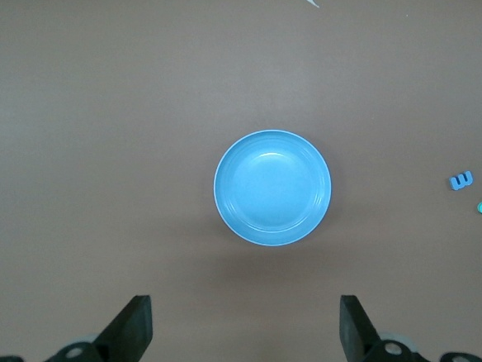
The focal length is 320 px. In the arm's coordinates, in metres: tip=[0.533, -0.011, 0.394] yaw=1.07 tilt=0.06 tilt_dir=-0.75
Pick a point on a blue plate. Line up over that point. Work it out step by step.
Blue plate: pixel (272, 188)
Spot straight below the gripper: (264, 184)
Gap right in the picture ≈ 0.014 m
Gap up in the picture ≈ -0.007 m
Picture right, in the arm's axes = (cos(yaw), sin(yaw)) = (cos(1.07), sin(1.07)) = (0.480, 0.877)
Picture up, in the arm's axes = (-sin(yaw), cos(yaw)) = (-0.877, 0.480)
Move = gap right × picture right + gap up × picture up = 0.014 × (0.480, 0.877) + (-0.007) × (-0.877, 0.480) = (0.013, 0.009) m
Target = tip + move = (0.533, -0.011) + (0.013, 0.009) = (0.546, -0.002) m
Length of the move = √(0.013² + 0.009²) = 0.016 m
Already lined up (within 0.02 m)? 0.016 < 0.02, so yes
